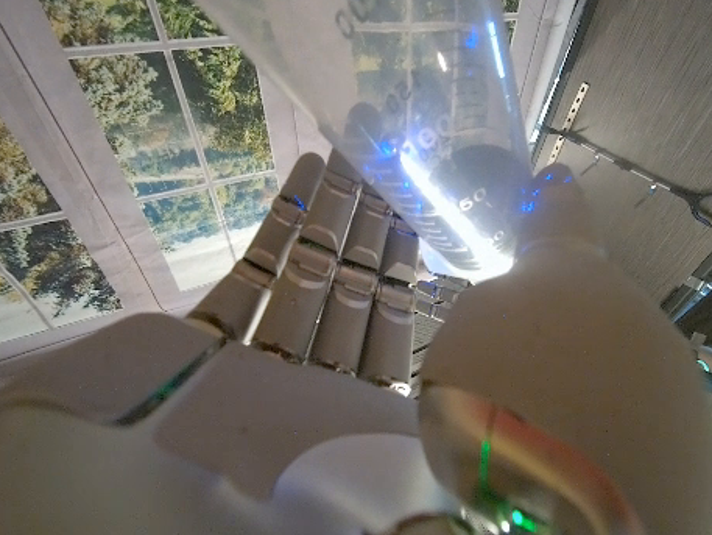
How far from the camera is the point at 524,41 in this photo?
727 mm

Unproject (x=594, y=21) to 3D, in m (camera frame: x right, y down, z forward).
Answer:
(1.126, -1.068, 1.612)

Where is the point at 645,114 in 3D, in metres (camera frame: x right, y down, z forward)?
(1.277, -0.619, 1.475)

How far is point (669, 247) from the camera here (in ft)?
4.809

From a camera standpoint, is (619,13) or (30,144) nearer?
(30,144)

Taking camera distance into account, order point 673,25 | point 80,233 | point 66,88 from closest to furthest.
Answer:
point 66,88
point 80,233
point 673,25

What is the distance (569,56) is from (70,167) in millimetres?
2101

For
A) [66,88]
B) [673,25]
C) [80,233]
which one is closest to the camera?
[66,88]

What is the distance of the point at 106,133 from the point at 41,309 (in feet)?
1.085

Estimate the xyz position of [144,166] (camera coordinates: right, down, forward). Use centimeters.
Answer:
(-33.1, -14.6, 57.9)

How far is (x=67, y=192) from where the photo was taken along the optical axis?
0.560 meters

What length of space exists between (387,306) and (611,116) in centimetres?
204.6

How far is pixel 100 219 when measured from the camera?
1.967 feet

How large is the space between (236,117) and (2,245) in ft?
1.291

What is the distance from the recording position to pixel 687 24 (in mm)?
1288

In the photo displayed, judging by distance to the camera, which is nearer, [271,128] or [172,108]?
[172,108]

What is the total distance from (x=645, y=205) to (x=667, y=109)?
0.369 metres

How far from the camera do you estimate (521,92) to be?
2.593 ft

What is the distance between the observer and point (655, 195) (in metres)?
1.487

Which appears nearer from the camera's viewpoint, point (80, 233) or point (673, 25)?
point (80, 233)

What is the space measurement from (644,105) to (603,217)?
49.5 cm

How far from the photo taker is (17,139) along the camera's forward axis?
503mm

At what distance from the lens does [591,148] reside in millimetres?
1736
